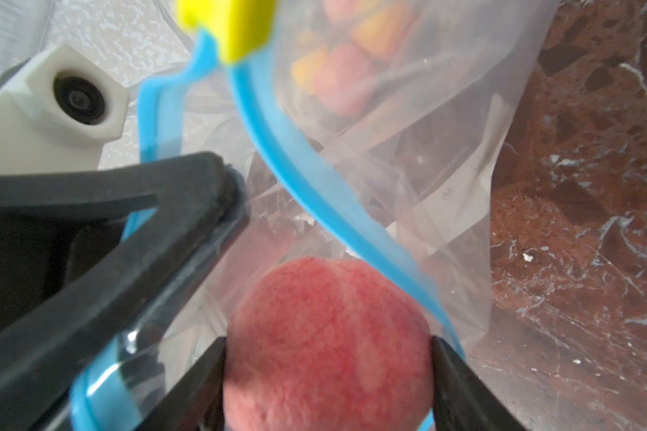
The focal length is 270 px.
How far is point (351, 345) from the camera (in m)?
0.076
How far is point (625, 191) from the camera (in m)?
0.174
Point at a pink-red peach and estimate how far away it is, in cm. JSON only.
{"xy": [325, 346], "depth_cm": 7.5}
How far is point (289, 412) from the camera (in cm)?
6.9
